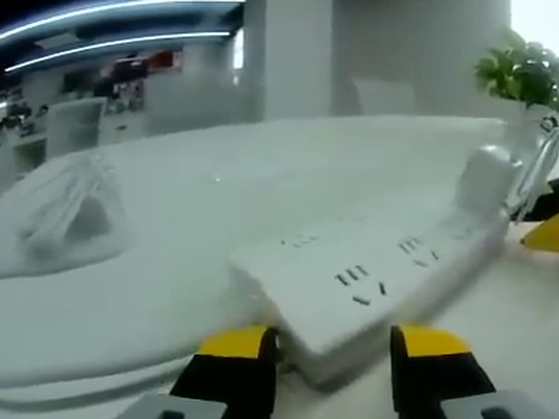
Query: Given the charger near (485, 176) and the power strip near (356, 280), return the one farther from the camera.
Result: the charger
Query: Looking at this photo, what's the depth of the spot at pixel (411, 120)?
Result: 749 millimetres
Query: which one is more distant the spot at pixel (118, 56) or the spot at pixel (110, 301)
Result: the spot at pixel (118, 56)
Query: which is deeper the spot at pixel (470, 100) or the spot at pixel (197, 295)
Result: the spot at pixel (470, 100)
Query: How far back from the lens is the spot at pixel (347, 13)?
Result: 2732 millimetres
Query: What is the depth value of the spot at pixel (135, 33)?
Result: 3033 millimetres
